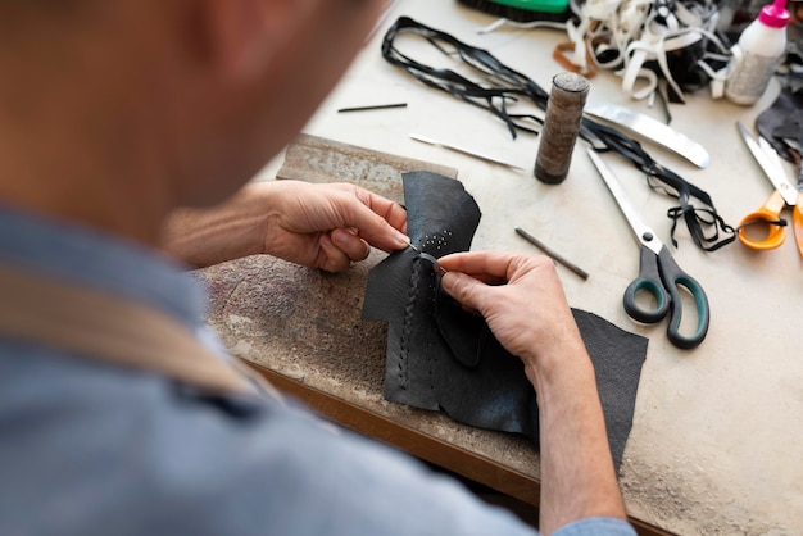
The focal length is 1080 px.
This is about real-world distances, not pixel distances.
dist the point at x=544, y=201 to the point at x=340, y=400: 29.8 centimetres
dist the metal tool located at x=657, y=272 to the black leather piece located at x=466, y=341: 19.5 centimetres
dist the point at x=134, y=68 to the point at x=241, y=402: 18.0 centimetres
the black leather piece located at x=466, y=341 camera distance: 88.7 centimetres
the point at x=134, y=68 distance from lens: 54.0 centimetres
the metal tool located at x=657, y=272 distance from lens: 95.7 centimetres
